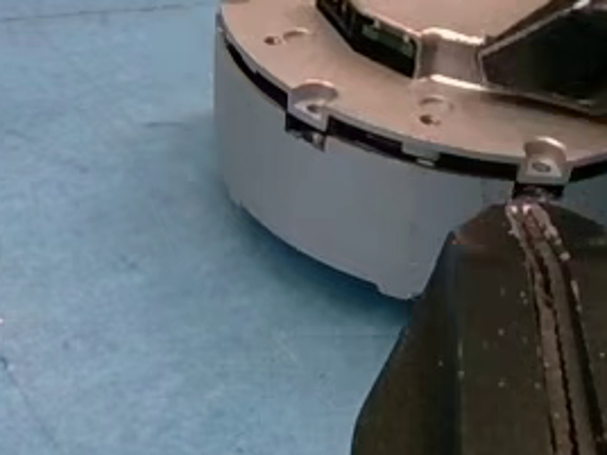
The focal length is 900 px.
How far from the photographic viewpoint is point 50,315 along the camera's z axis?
0.480 feet

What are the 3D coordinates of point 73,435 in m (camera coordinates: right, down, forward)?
(-0.030, 0.028, 0.129)

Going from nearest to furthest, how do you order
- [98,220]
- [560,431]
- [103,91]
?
[560,431], [98,220], [103,91]

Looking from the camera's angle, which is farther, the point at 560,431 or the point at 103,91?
the point at 103,91

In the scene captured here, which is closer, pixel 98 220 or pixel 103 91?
pixel 98 220

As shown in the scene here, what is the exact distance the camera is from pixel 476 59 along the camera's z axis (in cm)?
13.1

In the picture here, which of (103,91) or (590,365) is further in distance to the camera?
(103,91)

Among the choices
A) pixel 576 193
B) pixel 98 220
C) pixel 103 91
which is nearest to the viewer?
pixel 576 193

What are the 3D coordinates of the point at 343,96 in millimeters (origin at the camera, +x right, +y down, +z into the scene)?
(6, -19, 132)

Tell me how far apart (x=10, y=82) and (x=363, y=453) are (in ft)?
0.520

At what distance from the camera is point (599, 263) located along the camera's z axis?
78 mm

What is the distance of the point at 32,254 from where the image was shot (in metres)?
0.158

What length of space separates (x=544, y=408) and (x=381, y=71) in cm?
8.4

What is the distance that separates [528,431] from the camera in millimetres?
62

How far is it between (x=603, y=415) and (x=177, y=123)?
14.5 centimetres

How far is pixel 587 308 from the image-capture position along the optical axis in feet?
0.236

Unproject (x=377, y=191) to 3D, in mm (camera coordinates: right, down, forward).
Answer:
(11, -5, 132)

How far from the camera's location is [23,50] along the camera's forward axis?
213mm

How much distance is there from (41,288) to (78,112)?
55mm

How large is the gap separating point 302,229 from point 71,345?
0.126 feet

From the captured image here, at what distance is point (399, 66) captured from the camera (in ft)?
0.452

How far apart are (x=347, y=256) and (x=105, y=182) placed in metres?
0.057

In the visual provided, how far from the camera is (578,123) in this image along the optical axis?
127 mm
